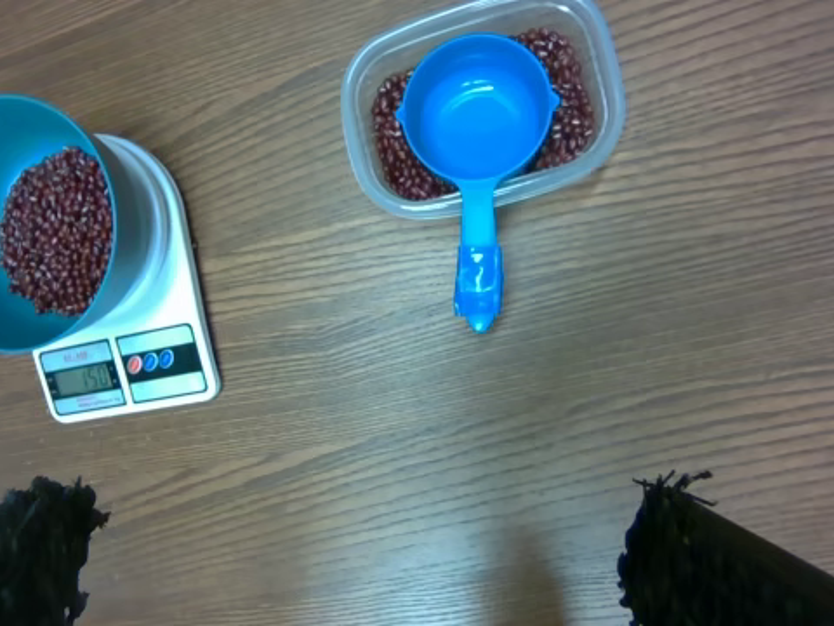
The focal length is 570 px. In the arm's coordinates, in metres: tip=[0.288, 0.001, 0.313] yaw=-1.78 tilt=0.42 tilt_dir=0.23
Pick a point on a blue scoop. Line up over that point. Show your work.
Blue scoop: at (482, 101)
Spot straight below the gripper: (448, 337)
Error right in the image ≈ 0.022 m
Error up in the image ≈ 0.158 m
Image right, in the arm's axes = (cos(yaw), sin(yaw)) = (cos(-1.78), sin(-1.78)) = (-0.208, -0.978)
Image up, in the arm's axes = (-sin(yaw), cos(yaw)) = (0.978, -0.208)
Move = error right × image right + error up × image up = 0.022 × (-0.208, -0.978) + 0.158 × (0.978, -0.208) = (0.150, -0.054) m
Target = tip + move = (0.288, 0.001) + (0.150, -0.054) = (0.438, -0.053) m
Distance to move = √(0.150² + (-0.054)²) = 0.159 m
Lined up before the move (within 0.02 m)? 0.159 ≥ 0.02, so no
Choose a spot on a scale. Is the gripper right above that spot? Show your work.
Scale: at (131, 366)
Spot straight below the gripper: (448, 337)
Error right in the image ≈ -0.246 m
Error up in the image ≈ -0.029 m
Image right, in the arm's axes = (cos(yaw), sin(yaw)) = (cos(-1.78), sin(-1.78)) = (-0.208, -0.978)
Image up, in the arm's axes = (-sin(yaw), cos(yaw)) = (0.978, -0.208)
Move = error right × image right + error up × image up = -0.246 × (-0.208, -0.978) + (-0.029) × (0.978, -0.208) = (0.023, 0.247) m
Target = tip + move = (0.288, 0.001) + (0.023, 0.247) = (0.311, 0.248) m
Distance to move = √(0.023² + 0.247²) = 0.248 m
Lined up (within 0.02 m)? 0.248 ≥ 0.02, so no
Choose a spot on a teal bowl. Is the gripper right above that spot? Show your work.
Teal bowl: at (7, 131)
Spot straight below the gripper: (448, 337)
Error right in the image ≈ -0.307 m
Error up in the image ≈ 0.144 m
Image right, in the arm's axes = (cos(yaw), sin(yaw)) = (cos(-1.78), sin(-1.78)) = (-0.208, -0.978)
Image up, in the arm's axes = (-sin(yaw), cos(yaw)) = (0.978, -0.208)
Move = error right × image right + error up × image up = -0.307 × (-0.208, -0.978) + 0.144 × (0.978, -0.208) = (0.205, 0.270) m
Target = tip + move = (0.288, 0.001) + (0.205, 0.270) = (0.493, 0.271) m
Distance to move = √(0.205² + 0.270²) = 0.339 m
Lined up (within 0.02 m)? 0.339 ≥ 0.02, so no
